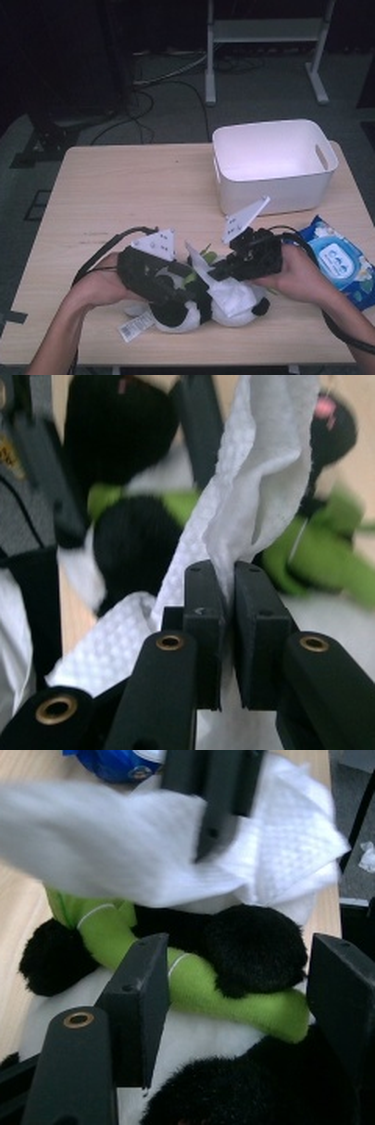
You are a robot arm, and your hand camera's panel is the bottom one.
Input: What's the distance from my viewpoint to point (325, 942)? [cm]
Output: 8.9cm
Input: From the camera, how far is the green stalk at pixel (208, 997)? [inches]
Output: 4.1in
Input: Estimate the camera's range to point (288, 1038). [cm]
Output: 10.3cm
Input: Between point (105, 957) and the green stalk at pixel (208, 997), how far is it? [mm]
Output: 36mm
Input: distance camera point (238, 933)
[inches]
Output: 4.3in
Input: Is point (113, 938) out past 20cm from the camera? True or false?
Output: false
